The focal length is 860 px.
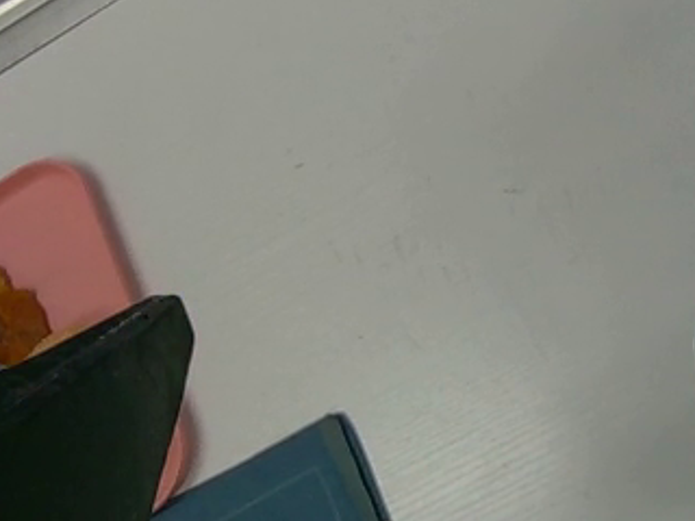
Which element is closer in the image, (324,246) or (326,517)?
(326,517)

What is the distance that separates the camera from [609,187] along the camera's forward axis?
427 mm

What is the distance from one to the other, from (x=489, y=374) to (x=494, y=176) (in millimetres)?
103

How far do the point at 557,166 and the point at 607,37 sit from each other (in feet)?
0.25

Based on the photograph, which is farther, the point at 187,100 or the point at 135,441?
the point at 187,100

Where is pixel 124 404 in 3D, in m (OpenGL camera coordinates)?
(-0.031, -0.020, -0.128)

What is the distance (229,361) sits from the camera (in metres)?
0.48

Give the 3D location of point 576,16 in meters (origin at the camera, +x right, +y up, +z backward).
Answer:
(0.125, 0.134, -0.450)

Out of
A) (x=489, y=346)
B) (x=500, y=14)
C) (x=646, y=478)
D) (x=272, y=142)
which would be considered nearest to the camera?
(x=646, y=478)

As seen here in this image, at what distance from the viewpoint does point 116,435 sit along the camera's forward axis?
0.12m

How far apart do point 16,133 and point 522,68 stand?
32.0 centimetres

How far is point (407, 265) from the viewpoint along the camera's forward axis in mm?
454

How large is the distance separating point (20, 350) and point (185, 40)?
20.5 cm

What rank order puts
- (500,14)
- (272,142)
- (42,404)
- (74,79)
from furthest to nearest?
(74,79)
(272,142)
(500,14)
(42,404)

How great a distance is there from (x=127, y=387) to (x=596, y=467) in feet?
1.06

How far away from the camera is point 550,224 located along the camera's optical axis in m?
0.43

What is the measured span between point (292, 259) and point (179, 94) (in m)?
0.13

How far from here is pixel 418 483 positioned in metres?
0.43

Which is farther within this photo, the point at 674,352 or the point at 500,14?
the point at 500,14

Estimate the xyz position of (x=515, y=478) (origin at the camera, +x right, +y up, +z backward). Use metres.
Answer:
(0.082, -0.105, -0.415)

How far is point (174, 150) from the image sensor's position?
51.6cm

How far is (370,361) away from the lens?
0.45m

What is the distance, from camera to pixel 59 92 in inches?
21.79
